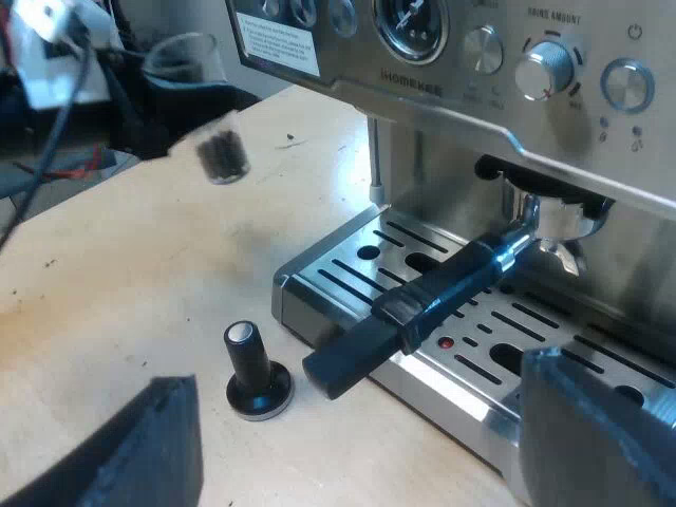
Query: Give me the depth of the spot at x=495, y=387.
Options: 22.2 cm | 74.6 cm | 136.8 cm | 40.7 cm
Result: 40.7 cm
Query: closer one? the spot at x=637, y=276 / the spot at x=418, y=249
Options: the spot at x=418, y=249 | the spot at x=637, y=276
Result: the spot at x=637, y=276
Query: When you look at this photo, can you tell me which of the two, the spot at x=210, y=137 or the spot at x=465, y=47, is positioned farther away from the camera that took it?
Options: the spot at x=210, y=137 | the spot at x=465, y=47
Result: the spot at x=210, y=137
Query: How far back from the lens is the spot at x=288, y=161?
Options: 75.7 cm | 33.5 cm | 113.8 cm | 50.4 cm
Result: 75.7 cm
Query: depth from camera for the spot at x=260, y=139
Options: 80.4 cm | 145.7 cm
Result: 80.4 cm
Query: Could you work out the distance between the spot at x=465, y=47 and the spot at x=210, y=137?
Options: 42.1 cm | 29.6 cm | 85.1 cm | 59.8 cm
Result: 29.6 cm
